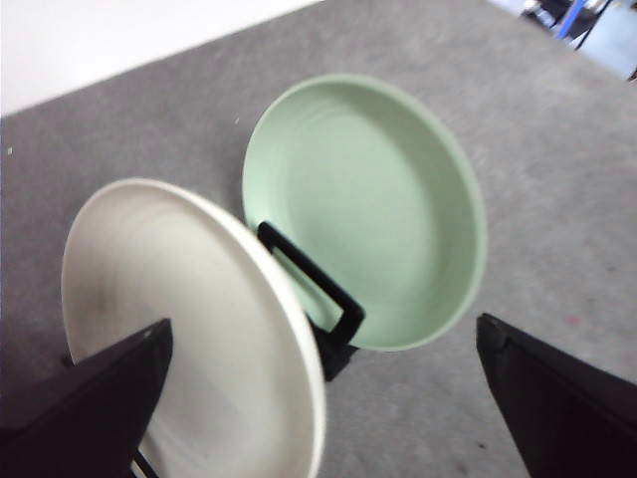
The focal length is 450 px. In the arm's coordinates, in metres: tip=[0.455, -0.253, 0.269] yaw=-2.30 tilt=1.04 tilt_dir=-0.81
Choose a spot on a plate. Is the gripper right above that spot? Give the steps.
Plate: at (153, 253)
Going straight down, the gripper lands at: (298, 458)
Error right in the picture ≈ -0.091 m
Error up in the picture ≈ 0.113 m
Picture right, in the arm's axes = (cos(yaw), sin(yaw)) = (cos(-2.30), sin(-2.30)) = (-0.666, -0.746)
Picture up, in the arm's axes = (-sin(yaw), cos(yaw)) = (0.746, -0.666)
Move = error right * picture right + error up * picture up = -0.091 * (-0.666, -0.746) + 0.113 * (0.746, -0.666) = (0.145, -0.007) m
New position = tip + move = (0.455, -0.253) + (0.145, -0.007) = (0.600, -0.260) m
Distance to move = sqrt(0.145^2 + (-0.007)^2) = 0.145 m
Lined up (within 0.02 m)? 0.145 >= 0.02, so no
